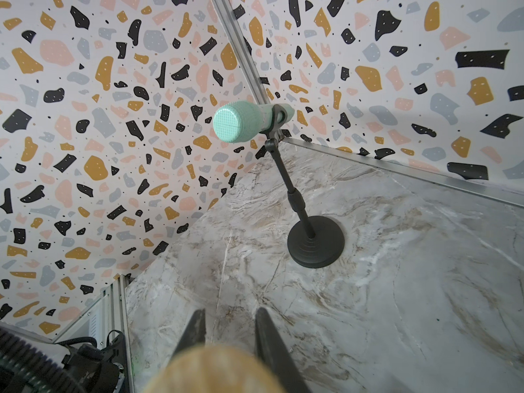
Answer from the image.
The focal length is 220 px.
TCP lateral offset to the black stand at pixel (316, 236)	0.178 m right
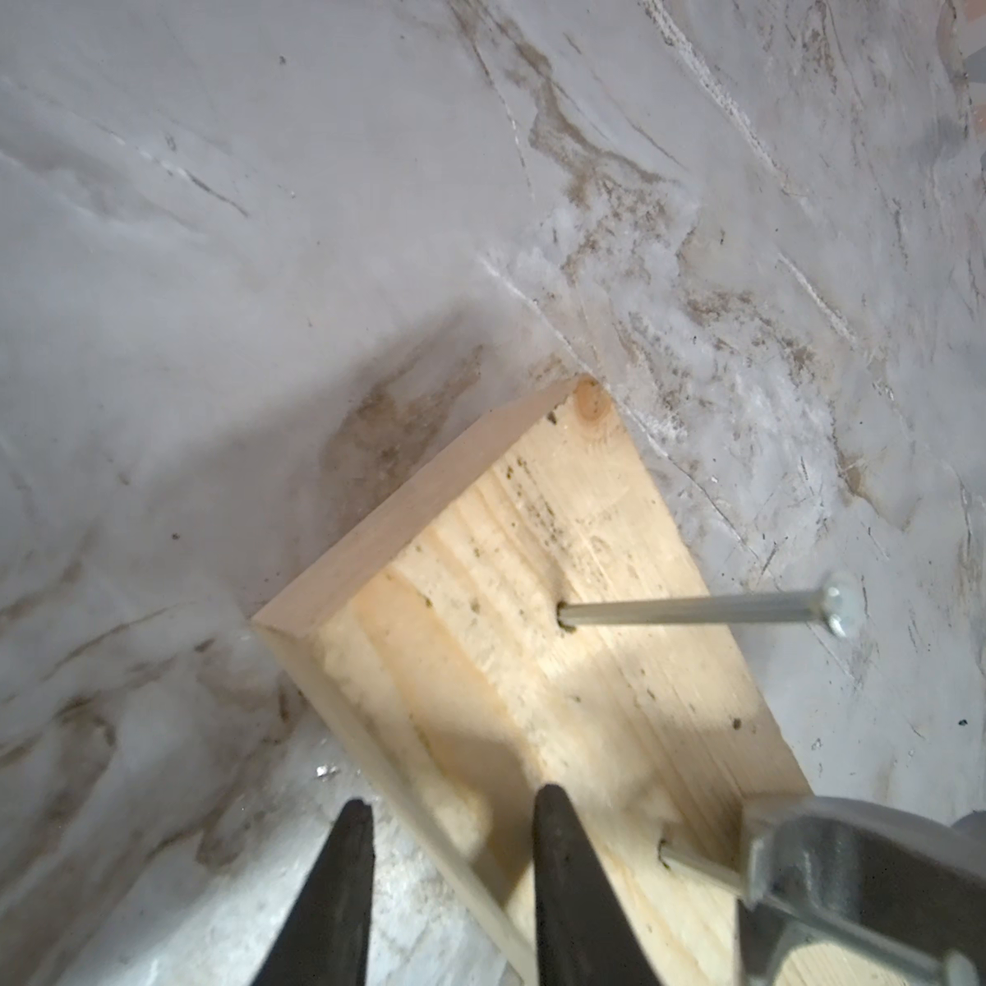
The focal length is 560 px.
TCP lateral offset to the wood block at pixel (477, 703)	0.007 m right
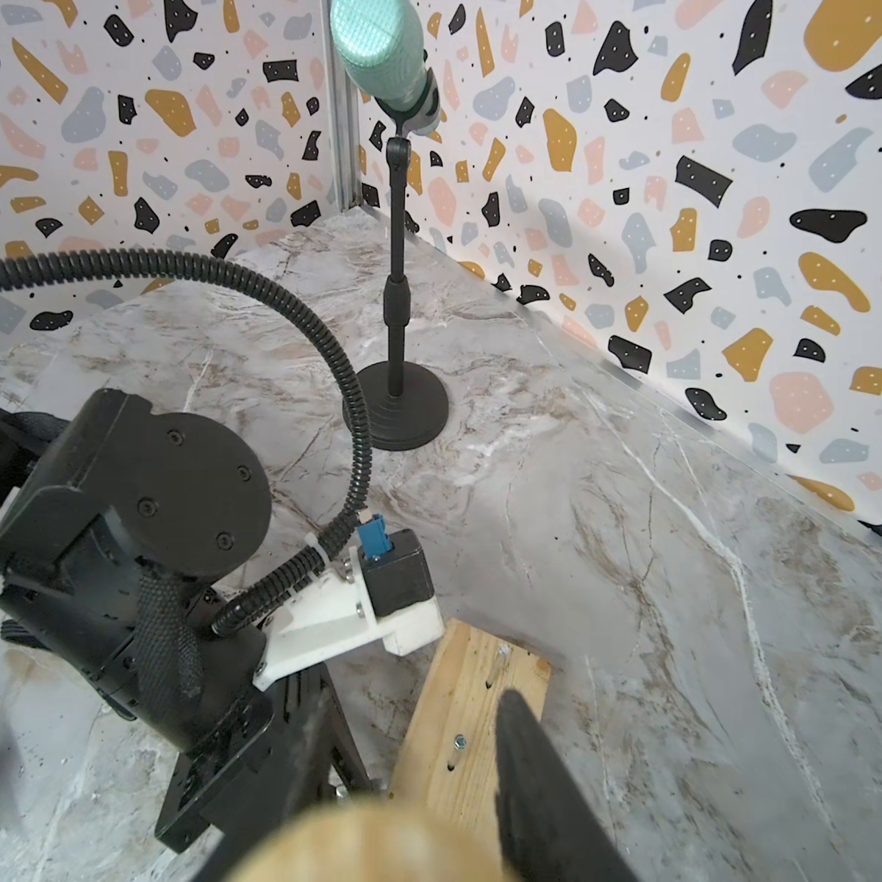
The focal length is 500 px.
TCP lateral offset to the wood block at pixel (447, 779)	0.019 m right
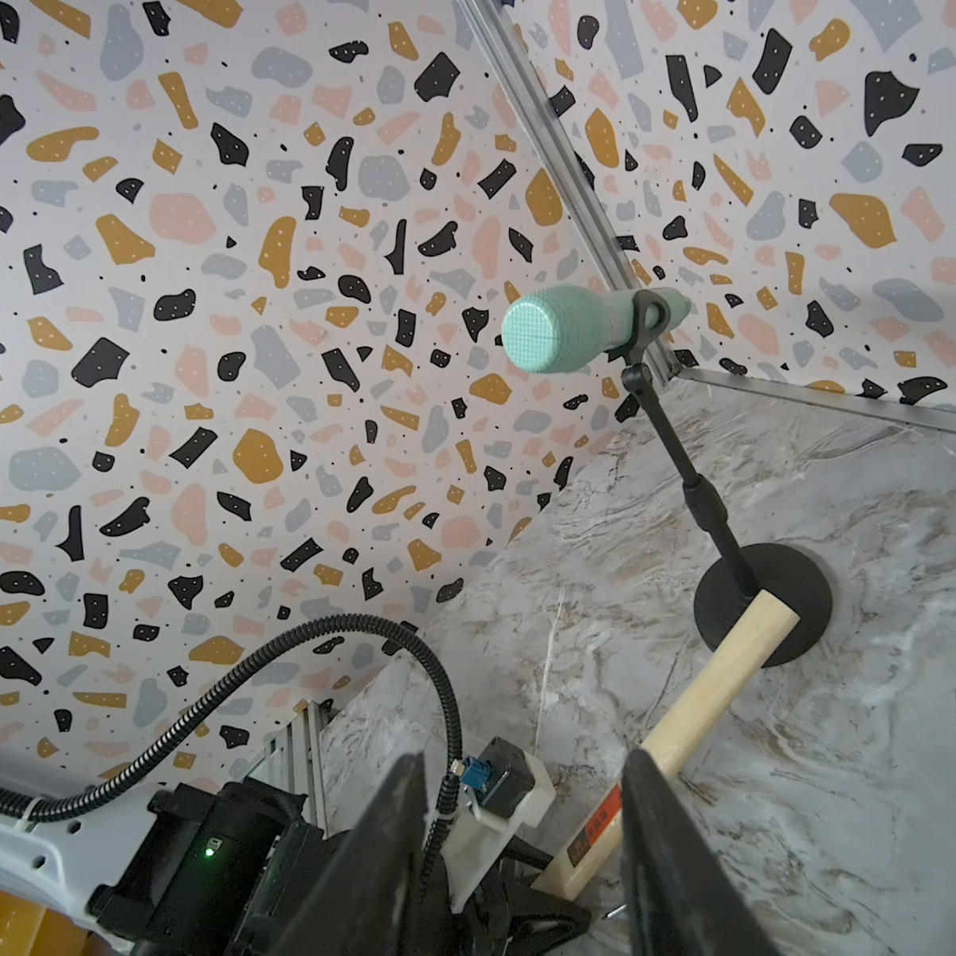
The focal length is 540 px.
TCP lateral offset to the black stand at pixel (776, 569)	0.223 m right
